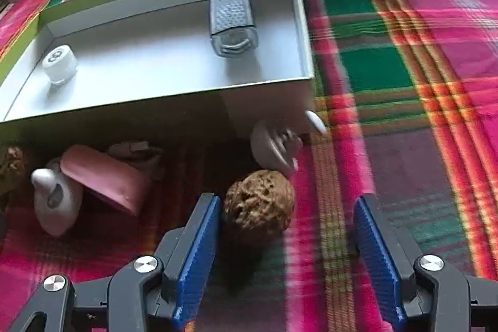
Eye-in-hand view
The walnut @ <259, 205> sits 11cm from the camera.
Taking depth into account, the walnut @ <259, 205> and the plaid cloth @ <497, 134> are 13cm apart.
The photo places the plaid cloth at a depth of 14cm.
